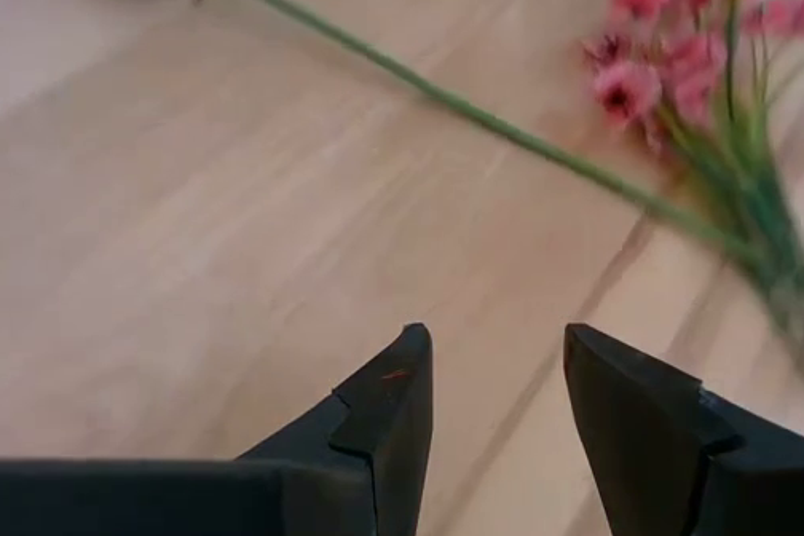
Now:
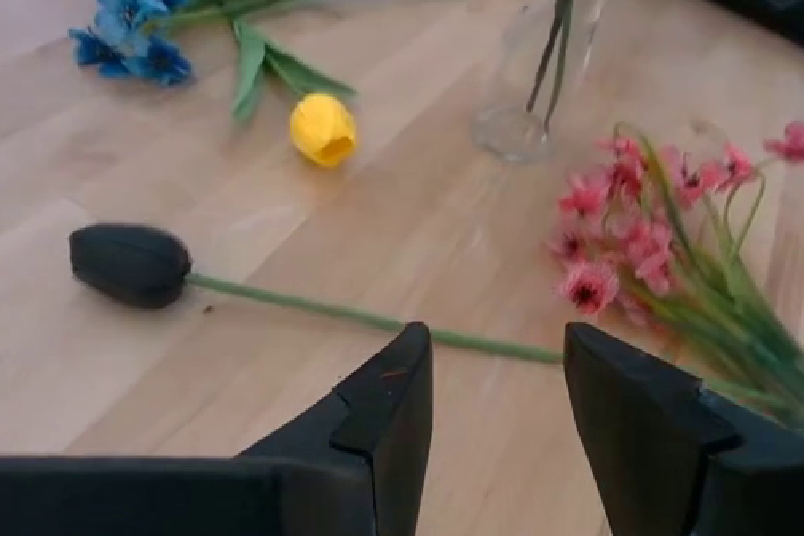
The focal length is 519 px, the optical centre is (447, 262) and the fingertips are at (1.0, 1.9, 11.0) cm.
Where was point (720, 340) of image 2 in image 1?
[723, 184]
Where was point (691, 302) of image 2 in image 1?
[711, 141]
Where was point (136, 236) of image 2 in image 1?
out of view
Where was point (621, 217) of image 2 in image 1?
[671, 33]
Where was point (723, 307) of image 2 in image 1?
[739, 153]
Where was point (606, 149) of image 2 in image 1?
out of view
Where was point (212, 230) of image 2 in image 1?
out of view
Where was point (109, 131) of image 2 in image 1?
out of view
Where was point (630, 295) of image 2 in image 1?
[656, 119]
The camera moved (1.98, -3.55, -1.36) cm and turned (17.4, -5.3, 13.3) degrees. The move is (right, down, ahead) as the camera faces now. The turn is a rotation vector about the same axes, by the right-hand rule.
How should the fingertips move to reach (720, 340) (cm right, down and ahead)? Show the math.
Same point in image 1: (723, 184)
Lens distortion: small
Corrected for the turn = (723, 184) rotated by (-17.4, 5.3, -13.3) degrees = (774, 272)
Shift in y = 272 - 340 = -68 px
Pixels from centre = 272 - 262 = 10 px
Depth = (focal length * move down - pixels from centre * move ahead) / shift = (519 * (-3.55) - 10 * (-1.36)) / (-68) = (-1842.45 - (-13.6)) / (-68) = -1828.85 / (-68) = 26.9 cm
Right of the camera ~ 14.3 cm
Down from the camera ~ 4.1 cm
Offset = (right, down, depth) - fingertips = (14.3, 4.1, 26.9) - (1.0, 1.9, 11.0) = (13.3, 2.2, 15.9) cm
Would closing now pinch that exact spot? no
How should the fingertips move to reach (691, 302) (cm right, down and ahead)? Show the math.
Same point in image 1: (711, 141)
Lens distortion: small
Corrected for the turn = (711, 141) rotated by (-17.4, 5.3, -13.3) degrees = (744, 234)
Shift in y = 234 - 302 = -68 px
Pixels from centre = 234 - 262 = -28 px
Depth = (focal length * move down - pixels from centre * move ahead) / shift = (519 * (-3.55) - (-28) * (-1.36)) / (-68) = (-1842.45 - 38.08) / (-68) = -1880.53 / (-68) = 27.7 cm
Right of the camera = (x - centre x) * depth / focal length = (691 - 447) * 27.7 / 519 = 13.0 cm
Down from the camera = (y - centre y) * depth / focal length = (302 - 262) * 27.7 / 519 = 2.1 cm
Offset = (right, down, depth) - fingertips = (13.0, 2.1, 27.7) - (1.0, 1.9, 11.0) = (12.0, 0.2, 16.7) cm
Would closing now pinch that exact spot? no
